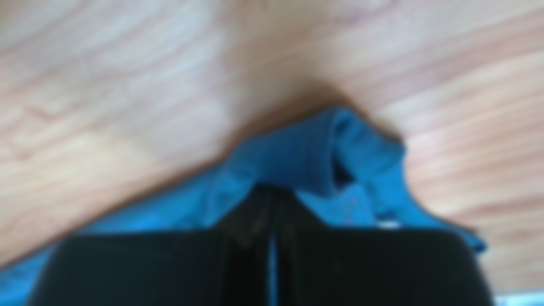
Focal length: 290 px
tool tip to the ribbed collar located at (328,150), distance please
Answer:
5.6 cm.
